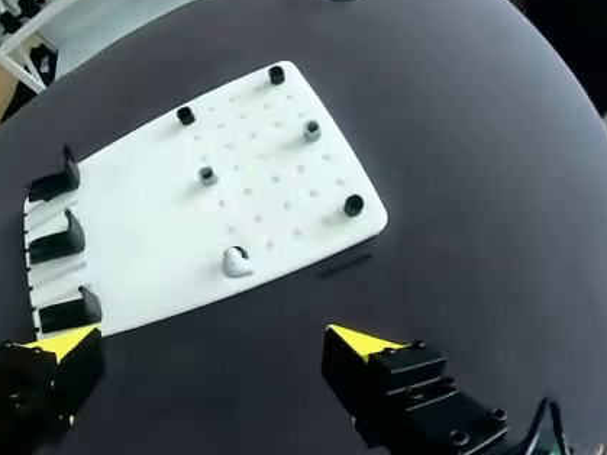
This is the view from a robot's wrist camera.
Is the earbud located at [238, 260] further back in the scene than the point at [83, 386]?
yes

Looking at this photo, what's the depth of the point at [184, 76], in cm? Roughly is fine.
25 cm

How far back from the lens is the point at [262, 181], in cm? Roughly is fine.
21 cm

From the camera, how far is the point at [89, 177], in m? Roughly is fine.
0.22 m

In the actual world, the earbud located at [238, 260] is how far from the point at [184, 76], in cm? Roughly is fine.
19 cm

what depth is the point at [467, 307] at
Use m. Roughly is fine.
0.19 m

